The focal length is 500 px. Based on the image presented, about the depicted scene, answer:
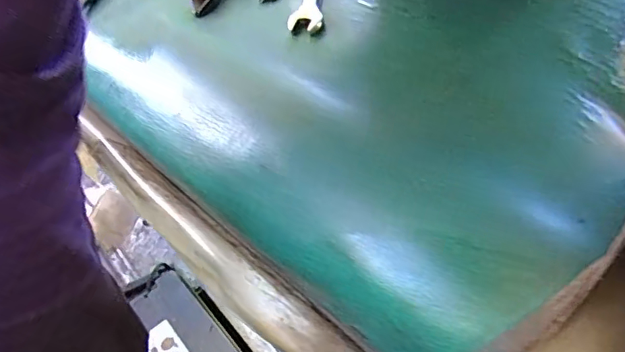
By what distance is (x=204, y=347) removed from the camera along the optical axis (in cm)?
54.8

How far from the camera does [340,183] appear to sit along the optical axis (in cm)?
28.3

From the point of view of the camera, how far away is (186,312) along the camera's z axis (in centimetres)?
58.0

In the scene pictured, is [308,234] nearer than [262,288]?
Yes

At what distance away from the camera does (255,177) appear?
31.7 centimetres

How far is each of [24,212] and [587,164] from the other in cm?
29.0

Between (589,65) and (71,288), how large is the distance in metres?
0.328

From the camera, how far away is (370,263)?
0.257m

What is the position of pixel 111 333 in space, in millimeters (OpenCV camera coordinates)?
(-112, 89, 303)

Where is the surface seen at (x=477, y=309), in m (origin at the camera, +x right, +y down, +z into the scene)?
(0.077, 0.062, 0.228)

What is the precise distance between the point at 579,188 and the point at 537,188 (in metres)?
0.023

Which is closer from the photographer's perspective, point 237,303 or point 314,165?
point 314,165

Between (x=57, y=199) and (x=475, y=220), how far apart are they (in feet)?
0.701

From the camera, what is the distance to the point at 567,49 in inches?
12.53

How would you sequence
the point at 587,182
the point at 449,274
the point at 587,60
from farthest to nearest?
the point at 587,60 → the point at 587,182 → the point at 449,274

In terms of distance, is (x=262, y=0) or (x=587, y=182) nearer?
(x=587, y=182)

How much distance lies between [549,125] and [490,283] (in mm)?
120

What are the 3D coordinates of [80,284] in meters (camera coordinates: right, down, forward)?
(-0.119, 0.056, 0.280)

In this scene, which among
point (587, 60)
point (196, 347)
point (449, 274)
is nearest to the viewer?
point (449, 274)

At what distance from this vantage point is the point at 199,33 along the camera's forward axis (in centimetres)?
41.2

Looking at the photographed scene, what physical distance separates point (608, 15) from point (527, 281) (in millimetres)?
217

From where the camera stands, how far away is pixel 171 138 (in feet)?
1.189

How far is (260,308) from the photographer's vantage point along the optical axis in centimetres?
32.6
